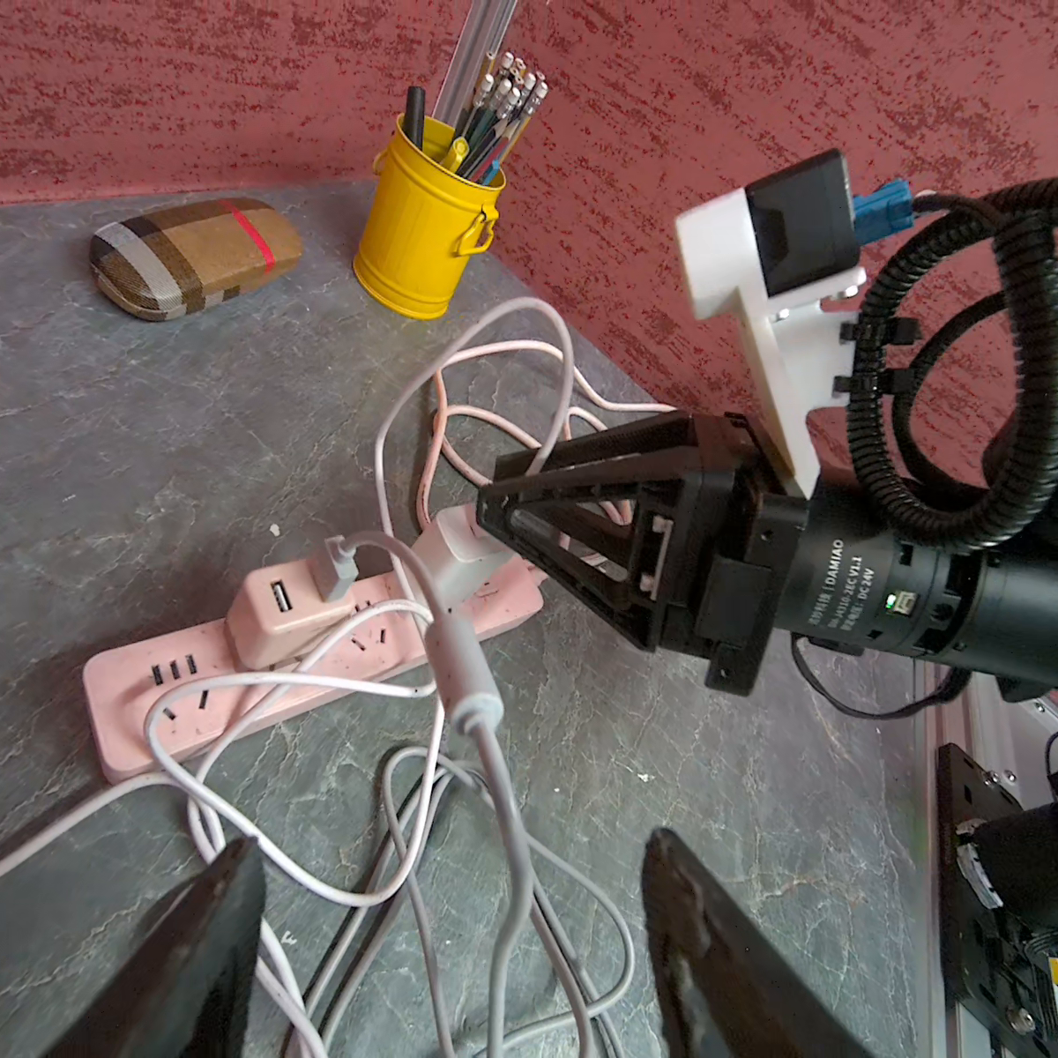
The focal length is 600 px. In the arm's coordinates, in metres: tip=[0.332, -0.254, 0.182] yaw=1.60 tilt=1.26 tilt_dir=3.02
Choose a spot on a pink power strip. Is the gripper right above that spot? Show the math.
Pink power strip: at (131, 674)
Spot straight below the gripper: (255, 1005)
Gap right in the image: about -0.072 m
Gap up in the image: about 0.090 m
Image right, in the arm's axes = (cos(yaw), sin(yaw)) = (cos(1.60), sin(1.60)) = (-0.029, 1.000)
Image up, in the arm's axes = (-sin(yaw), cos(yaw)) = (-1.000, -0.029)
Move = gap right * image right + gap up * image up = -0.072 * (-0.029, 1.000) + 0.090 * (-1.000, -0.029) = (-0.088, -0.075) m
New position = tip + move = (0.332, -0.254) + (-0.088, -0.075) = (0.244, -0.329) m
Distance to move = sqrt((-0.088)^2 + (-0.075)^2) = 0.116 m
Lined up (within 0.02 m)? 0.116 >= 0.02, so no
